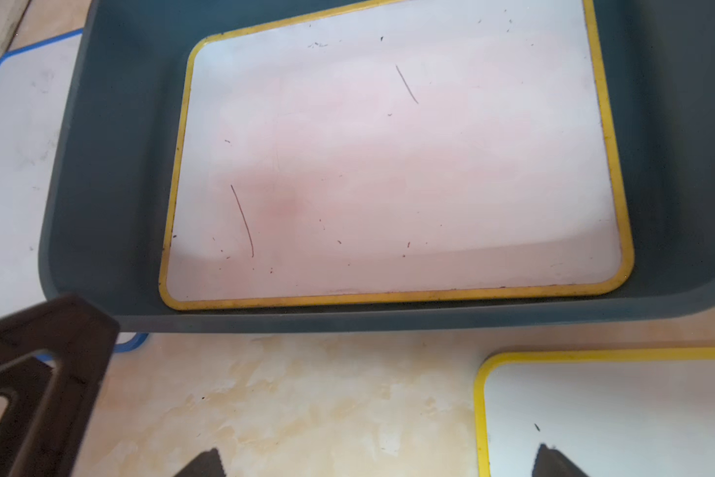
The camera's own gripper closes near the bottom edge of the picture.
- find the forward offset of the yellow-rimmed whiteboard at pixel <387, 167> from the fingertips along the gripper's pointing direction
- 18 cm
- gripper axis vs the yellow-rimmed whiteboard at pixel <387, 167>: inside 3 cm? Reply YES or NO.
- NO
